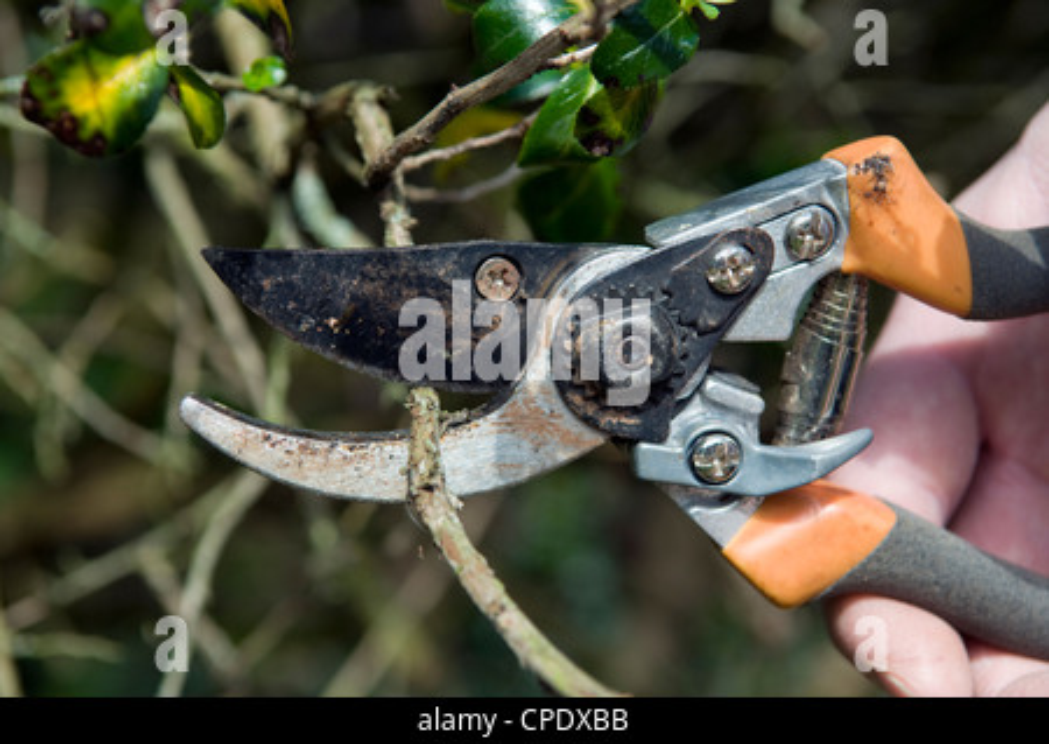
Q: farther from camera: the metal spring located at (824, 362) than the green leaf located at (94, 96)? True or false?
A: true
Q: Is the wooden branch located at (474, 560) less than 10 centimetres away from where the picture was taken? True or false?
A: false
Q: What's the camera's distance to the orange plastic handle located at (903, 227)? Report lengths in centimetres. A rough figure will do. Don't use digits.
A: twenty-six centimetres
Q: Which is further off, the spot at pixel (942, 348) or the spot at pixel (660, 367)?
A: the spot at pixel (942, 348)
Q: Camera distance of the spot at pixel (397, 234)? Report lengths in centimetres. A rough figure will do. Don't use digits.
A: twenty-five centimetres
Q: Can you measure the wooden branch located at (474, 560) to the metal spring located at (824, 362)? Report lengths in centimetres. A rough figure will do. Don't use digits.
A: eight centimetres
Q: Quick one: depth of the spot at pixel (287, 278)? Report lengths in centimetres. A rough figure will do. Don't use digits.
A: twenty-four centimetres
